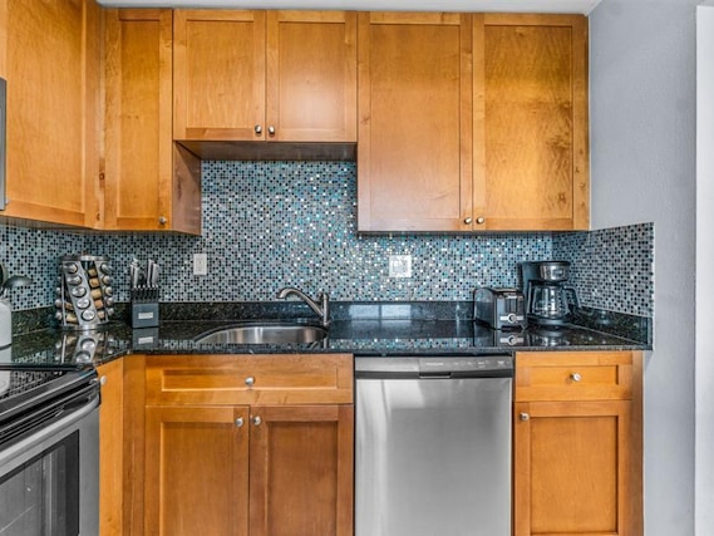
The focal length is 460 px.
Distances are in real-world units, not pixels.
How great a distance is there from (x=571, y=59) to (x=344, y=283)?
138cm

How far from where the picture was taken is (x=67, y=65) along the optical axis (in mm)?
1658

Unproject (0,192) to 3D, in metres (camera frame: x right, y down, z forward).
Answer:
(-0.96, -0.20, 1.24)

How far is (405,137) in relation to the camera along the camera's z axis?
6.29 ft

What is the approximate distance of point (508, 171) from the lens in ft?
6.40

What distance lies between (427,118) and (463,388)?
1.09 m

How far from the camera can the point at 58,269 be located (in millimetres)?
2043

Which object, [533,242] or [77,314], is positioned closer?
[77,314]

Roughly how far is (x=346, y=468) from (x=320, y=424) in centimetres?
17

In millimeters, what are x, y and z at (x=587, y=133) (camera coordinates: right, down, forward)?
(980, -570, 1970)

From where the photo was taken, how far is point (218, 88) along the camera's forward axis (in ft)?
6.18

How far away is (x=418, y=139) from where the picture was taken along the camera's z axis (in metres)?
1.92

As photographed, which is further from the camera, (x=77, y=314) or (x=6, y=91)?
(x=77, y=314)

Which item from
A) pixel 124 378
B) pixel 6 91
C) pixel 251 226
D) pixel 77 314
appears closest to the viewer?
pixel 6 91

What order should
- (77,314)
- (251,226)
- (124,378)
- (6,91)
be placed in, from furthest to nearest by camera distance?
(251,226) > (77,314) > (124,378) > (6,91)

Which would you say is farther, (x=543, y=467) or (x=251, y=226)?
(x=251, y=226)

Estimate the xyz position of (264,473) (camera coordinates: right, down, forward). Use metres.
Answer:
(-0.32, 0.70, 1.57)

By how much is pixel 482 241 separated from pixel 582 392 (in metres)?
0.86

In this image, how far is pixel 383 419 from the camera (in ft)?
5.18

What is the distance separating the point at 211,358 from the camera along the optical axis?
1.58 m

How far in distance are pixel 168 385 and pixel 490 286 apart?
1.48 metres

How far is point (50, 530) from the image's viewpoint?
1.08 metres

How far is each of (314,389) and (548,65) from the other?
1.63 meters
